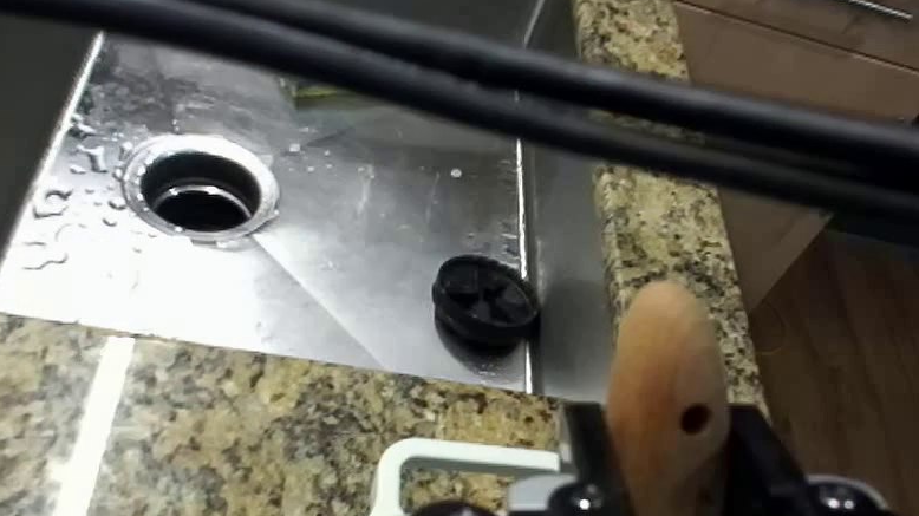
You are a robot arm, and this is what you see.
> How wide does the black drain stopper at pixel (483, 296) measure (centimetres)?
8.6 cm
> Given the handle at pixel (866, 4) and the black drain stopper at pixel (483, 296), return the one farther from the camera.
the handle
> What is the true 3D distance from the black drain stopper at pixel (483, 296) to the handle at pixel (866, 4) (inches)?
29.4 in
